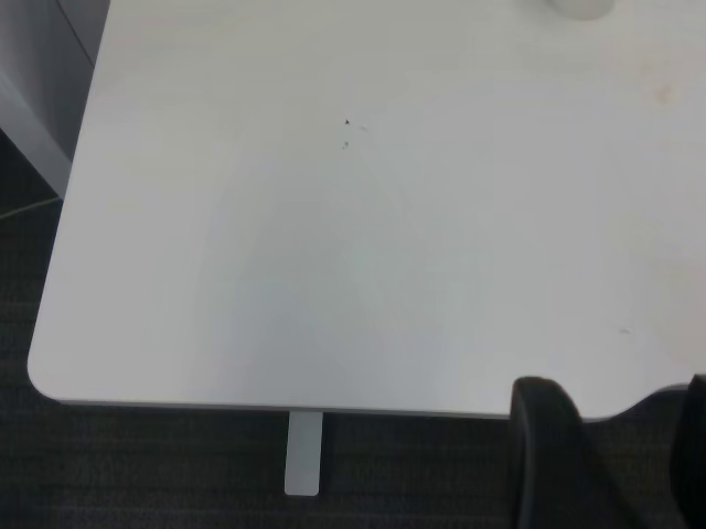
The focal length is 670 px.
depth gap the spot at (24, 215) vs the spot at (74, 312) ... 1027mm
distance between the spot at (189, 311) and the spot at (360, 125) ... 206mm
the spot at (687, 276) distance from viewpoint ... 502mm
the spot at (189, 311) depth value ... 500mm
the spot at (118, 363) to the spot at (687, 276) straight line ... 419mm
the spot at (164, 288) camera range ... 507mm
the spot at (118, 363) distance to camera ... 486mm
